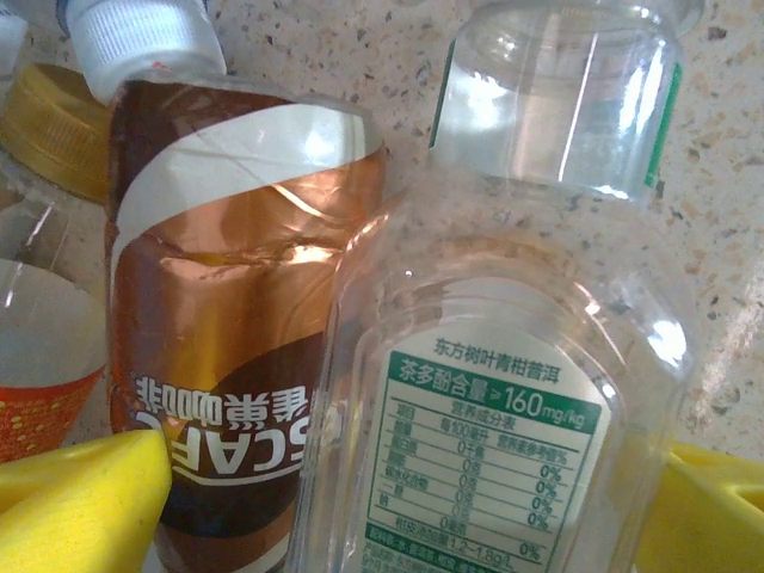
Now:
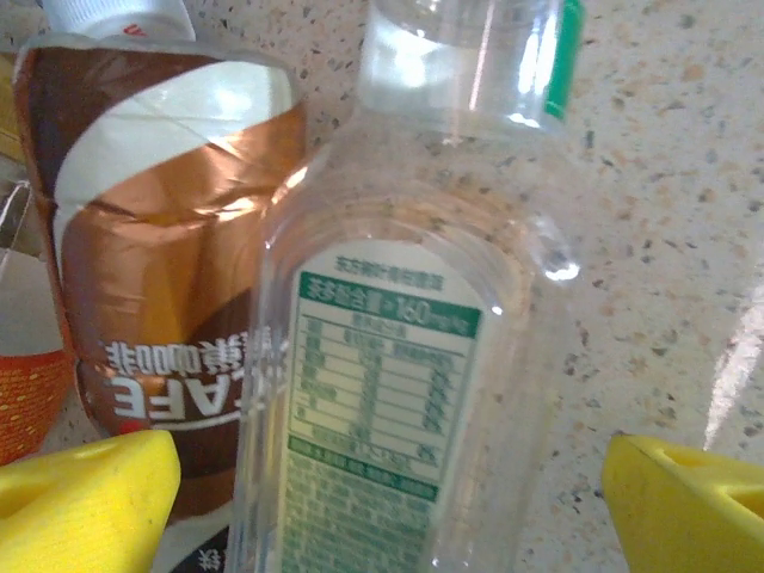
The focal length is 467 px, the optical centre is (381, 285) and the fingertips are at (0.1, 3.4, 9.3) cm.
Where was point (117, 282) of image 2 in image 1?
[156, 318]
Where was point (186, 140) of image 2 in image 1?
[243, 180]
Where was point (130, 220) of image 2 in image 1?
[178, 256]
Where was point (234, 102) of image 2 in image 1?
[299, 145]
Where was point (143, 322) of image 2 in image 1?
[176, 363]
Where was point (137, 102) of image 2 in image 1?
[200, 137]
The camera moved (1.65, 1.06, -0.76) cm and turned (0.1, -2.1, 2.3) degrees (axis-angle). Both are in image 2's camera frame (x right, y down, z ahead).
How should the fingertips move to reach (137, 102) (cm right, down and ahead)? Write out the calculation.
Match in image 1: (200, 137)
Lens distortion: small
Without the rotation = (200, 137) rotated by (-0.1, 2.1, -2.3) degrees = (214, 147)
Shift in x = 214 - 137 = 77 px
Pixels from centre = 214 - 381 = -167 px
Depth = (focal length · move right - pixels from centre · move ahead) / shift = (467 · 1.65 - (-167) · (-0.76)) / 77 = (770.55 - 126.92) / 77 = 643.63 / 77 = 8.4 cm
Right of the camera = (x - centre x) · depth / focal length = (137 - 381) · 8.4 / 467 = -4.4 cm
Down from the camera = (y - centre y) · depth / focal length = (102 - 285) · 8.4 / 467 = -3.3 cm
Offset = (right, down, depth) - fingertips = (-4.4, -3.3, 8.4) - (0.1, 3.4, 9.3) = (-4.5, -6.7, -0.9) cm
Between the fingers? no
